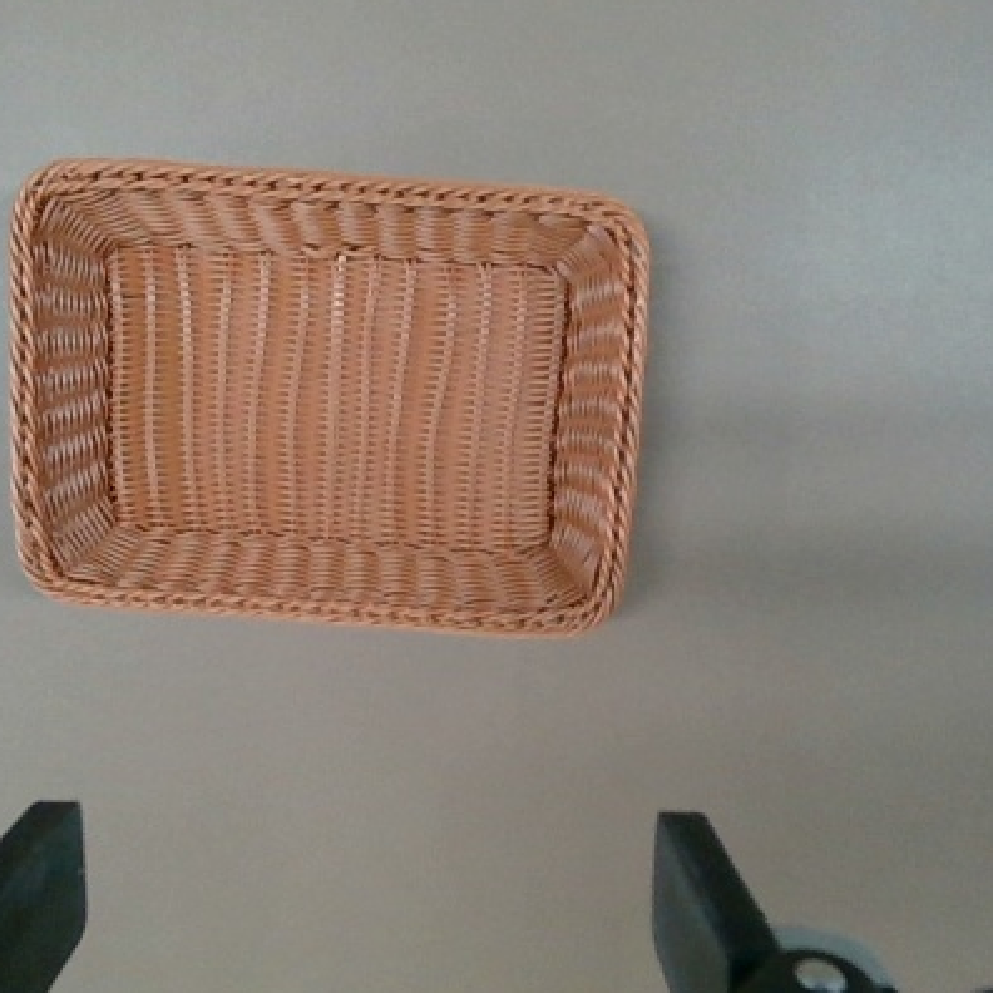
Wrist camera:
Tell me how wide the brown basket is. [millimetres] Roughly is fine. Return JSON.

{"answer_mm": 243}

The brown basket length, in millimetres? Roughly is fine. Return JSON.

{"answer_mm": 342}

